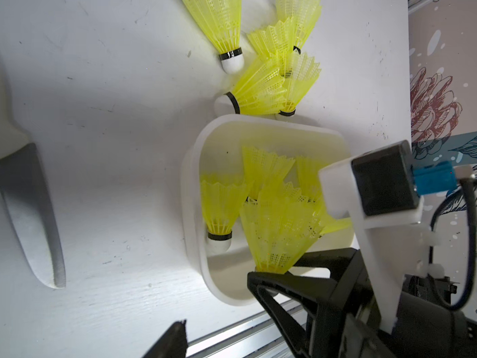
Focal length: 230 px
If a sheet were pulled sideways across the picture so it covered the white-handled knife at (x=9, y=152) before the shuttlecock at (x=216, y=14), which side would it come from, left or right?
left
If the white-handled knife at (x=9, y=152) were slid straight up to the top edge of the photo, would it still be in the right half?
no
